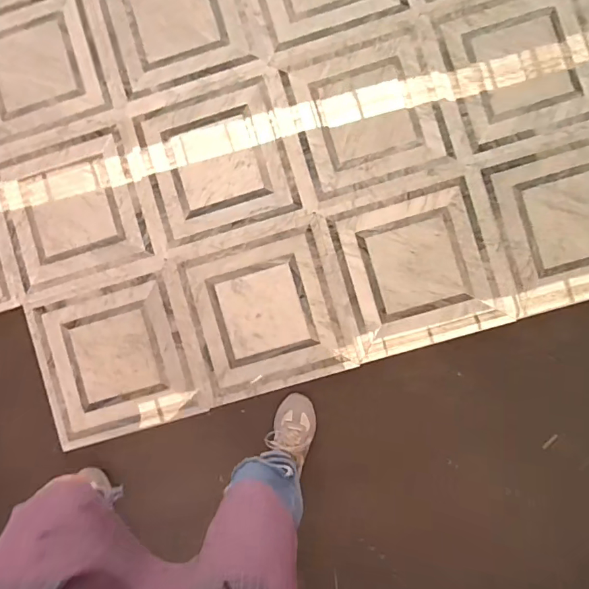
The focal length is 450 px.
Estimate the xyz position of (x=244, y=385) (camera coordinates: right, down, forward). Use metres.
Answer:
(-0.125, 0.228, 1.128)

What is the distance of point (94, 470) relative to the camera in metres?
1.095

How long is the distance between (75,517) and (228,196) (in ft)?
2.569

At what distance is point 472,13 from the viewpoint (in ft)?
3.691

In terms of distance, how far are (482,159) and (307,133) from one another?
0.441 metres

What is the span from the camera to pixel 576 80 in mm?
1113

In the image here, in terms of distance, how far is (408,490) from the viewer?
3.698 feet

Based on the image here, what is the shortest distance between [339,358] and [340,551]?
1.568 feet

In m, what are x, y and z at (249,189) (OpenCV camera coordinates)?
(-0.115, -0.270, 1.146)

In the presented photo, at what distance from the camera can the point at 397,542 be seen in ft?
3.644

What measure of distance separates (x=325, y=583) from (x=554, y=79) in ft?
4.474

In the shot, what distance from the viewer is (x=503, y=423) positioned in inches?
40.89

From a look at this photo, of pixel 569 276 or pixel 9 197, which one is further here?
pixel 9 197

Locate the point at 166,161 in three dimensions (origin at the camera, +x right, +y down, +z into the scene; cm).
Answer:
(-33.1, -34.4, 115.6)

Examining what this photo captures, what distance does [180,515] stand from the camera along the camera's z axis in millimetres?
1119

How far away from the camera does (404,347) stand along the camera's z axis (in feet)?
3.606

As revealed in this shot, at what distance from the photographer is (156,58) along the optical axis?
116.8 cm

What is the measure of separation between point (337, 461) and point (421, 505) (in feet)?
0.759

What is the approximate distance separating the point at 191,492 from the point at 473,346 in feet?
2.573

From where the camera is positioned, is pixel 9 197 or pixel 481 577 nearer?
pixel 481 577
